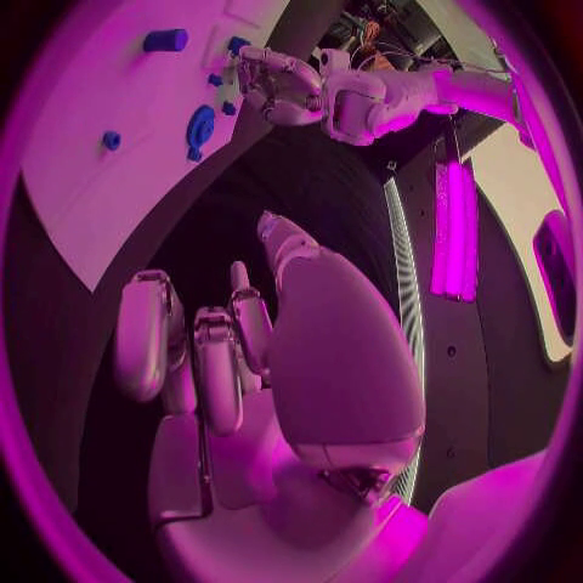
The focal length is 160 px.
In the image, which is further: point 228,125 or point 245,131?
point 245,131

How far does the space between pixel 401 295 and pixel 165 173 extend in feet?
6.529

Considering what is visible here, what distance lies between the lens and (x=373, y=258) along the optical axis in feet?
4.945

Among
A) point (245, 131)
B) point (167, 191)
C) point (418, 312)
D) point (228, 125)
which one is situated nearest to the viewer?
point (167, 191)

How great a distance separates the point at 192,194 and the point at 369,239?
5.485 feet

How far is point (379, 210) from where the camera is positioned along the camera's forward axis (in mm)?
2020

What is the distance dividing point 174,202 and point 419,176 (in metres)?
3.386

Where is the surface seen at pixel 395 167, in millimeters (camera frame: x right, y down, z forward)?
(2134, -1952, 2456)

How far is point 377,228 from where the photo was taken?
178.5cm

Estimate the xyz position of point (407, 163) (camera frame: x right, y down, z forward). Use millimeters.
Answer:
(2403, -2035, 2359)

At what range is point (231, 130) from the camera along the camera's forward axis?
12.17 inches

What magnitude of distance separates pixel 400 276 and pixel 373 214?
2.326 ft

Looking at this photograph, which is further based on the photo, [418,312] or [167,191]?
[418,312]

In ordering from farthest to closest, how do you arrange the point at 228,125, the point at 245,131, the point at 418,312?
the point at 418,312 > the point at 245,131 > the point at 228,125

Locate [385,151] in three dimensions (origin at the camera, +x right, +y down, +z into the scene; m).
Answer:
(1.910, -2.164, 2.391)

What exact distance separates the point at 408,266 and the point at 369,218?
65.9cm

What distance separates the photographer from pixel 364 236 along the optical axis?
1.528 m

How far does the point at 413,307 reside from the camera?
137.8 cm

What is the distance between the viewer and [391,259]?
5.770ft

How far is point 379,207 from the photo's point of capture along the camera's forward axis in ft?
6.830

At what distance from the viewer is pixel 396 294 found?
5.270ft

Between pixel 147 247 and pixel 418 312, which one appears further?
pixel 418 312

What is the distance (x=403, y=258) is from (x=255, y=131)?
78.55 inches
